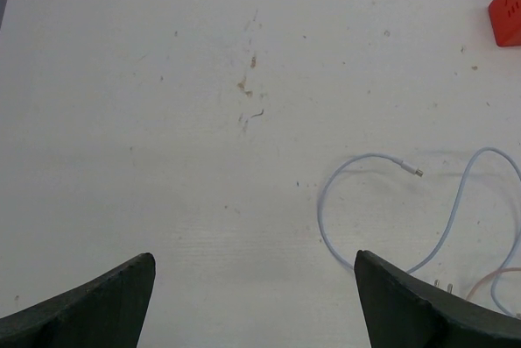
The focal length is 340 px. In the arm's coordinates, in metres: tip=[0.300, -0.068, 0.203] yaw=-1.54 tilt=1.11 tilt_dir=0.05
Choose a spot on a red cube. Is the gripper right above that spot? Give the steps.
Red cube: at (518, 10)
Going straight down, the gripper lands at: (269, 277)
Gap right in the image ≈ 0.265 m
Gap up in the image ≈ 0.272 m
Image right, in the arm's axes = (cos(yaw), sin(yaw)) = (cos(-1.54), sin(-1.54)) = (0.031, -1.000)
Image up, in the arm's axes = (-sin(yaw), cos(yaw)) = (1.000, 0.031)
Move = gap right × image right + gap up × image up = 0.265 × (0.031, -1.000) + 0.272 × (1.000, 0.031) = (0.280, -0.257) m
Goal = tip + move = (0.300, -0.068) + (0.280, -0.257) = (0.580, -0.325) m
Length of the move = √(0.280² + (-0.257)²) = 0.380 m
Lined up (within 0.02 m)? 0.380 ≥ 0.02, so no
